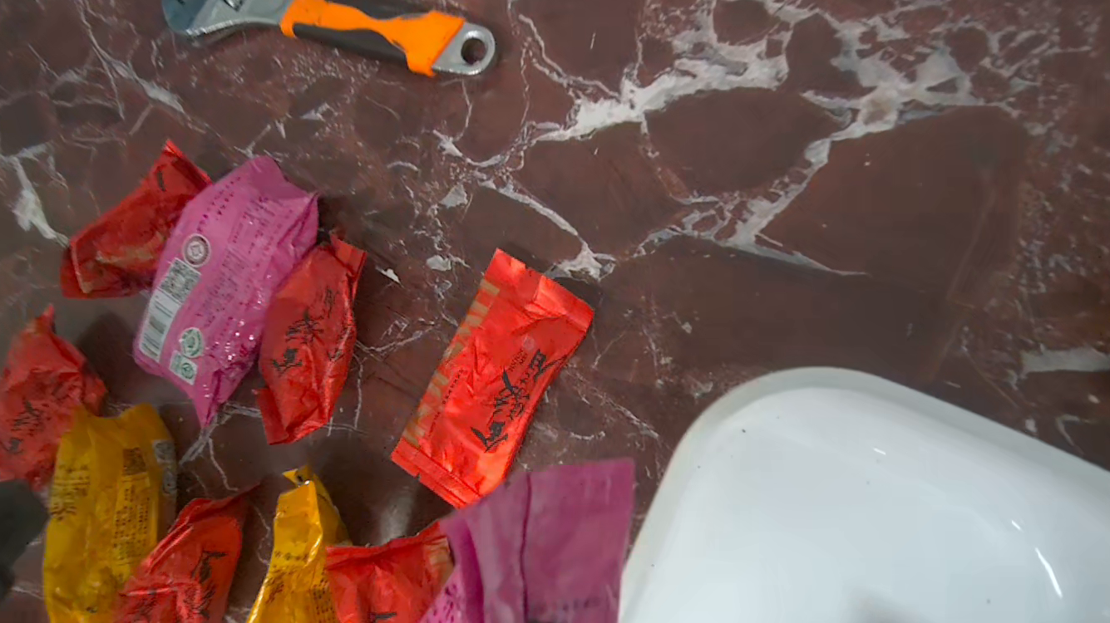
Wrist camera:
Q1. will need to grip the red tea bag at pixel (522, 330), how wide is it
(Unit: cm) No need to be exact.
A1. About 5 centimeters

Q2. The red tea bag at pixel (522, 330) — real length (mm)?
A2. About 106 millimeters

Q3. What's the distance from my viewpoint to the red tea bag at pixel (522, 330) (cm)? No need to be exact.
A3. About 26 centimeters

